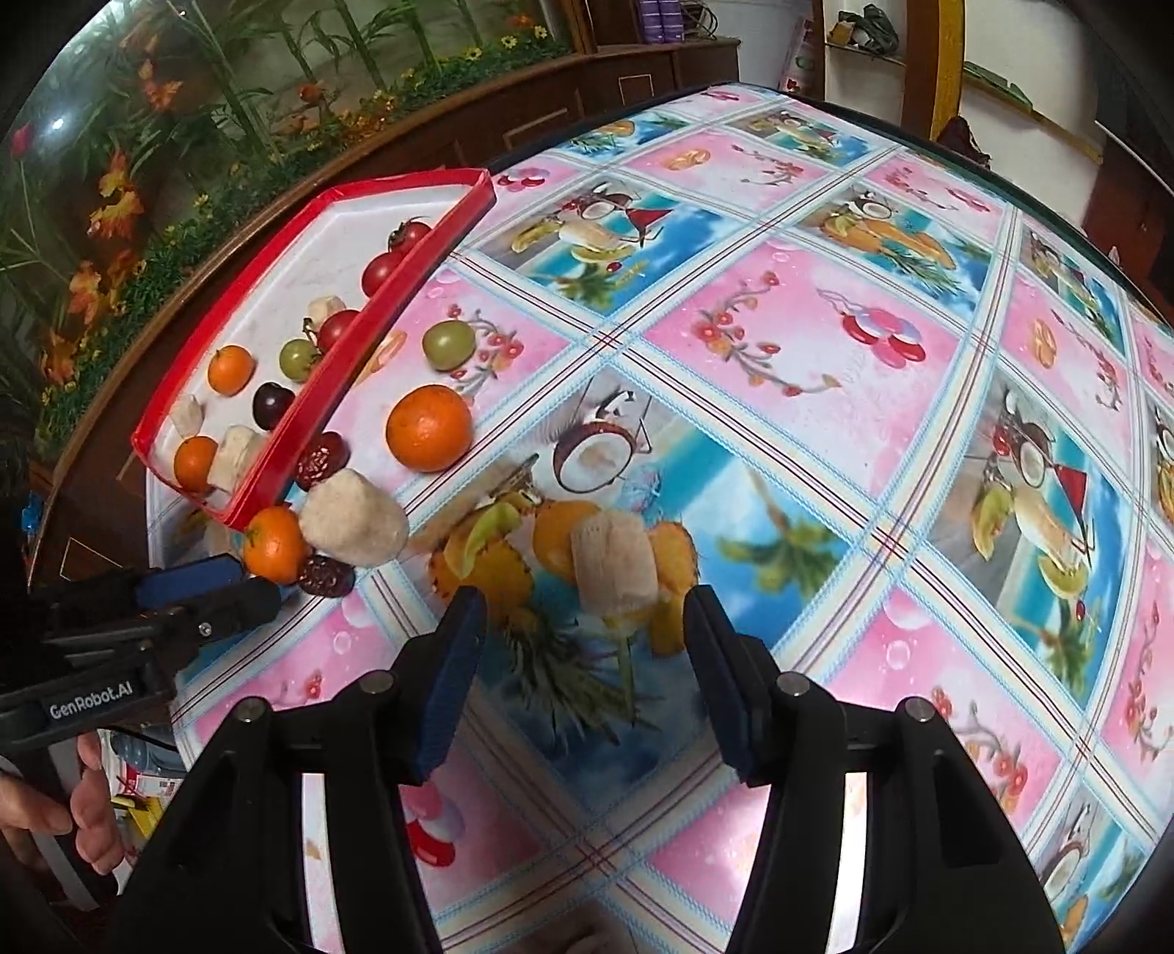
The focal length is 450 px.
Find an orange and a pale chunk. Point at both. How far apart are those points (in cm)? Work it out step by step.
Orange: pixel (430, 425), depth: about 16.1 cm
Pale chunk: pixel (352, 521), depth: about 14.8 cm
Gap in the image plane: about 4.4 cm
Depth gap = 16.1 - 14.8 = 1.3 cm
Distance = sqrt(gap in the image plane^2 + depth gap^2) = sqrt(4.4^2 + 1.3^2) = 4.6 cm
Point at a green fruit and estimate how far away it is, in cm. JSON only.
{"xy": [450, 343], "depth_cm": 19.8}
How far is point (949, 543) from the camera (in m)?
0.12
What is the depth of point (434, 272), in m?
0.26
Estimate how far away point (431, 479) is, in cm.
18.1
